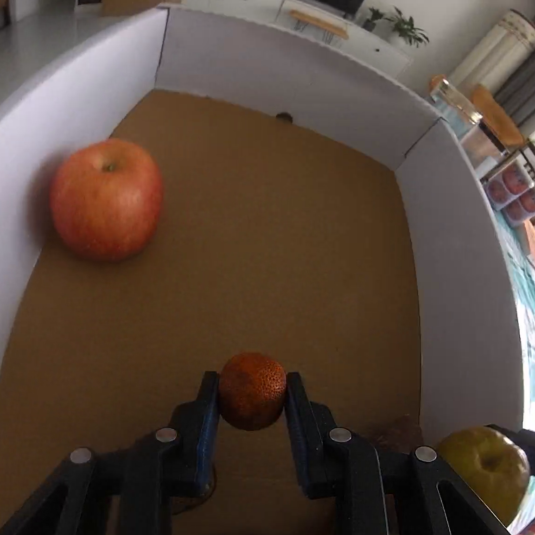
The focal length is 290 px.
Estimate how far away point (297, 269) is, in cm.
18.6
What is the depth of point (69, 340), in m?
0.129
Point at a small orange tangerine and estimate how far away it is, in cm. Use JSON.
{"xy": [252, 398], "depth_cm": 9.3}
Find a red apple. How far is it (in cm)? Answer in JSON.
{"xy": [106, 200], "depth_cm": 11.1}
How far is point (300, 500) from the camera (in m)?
0.137
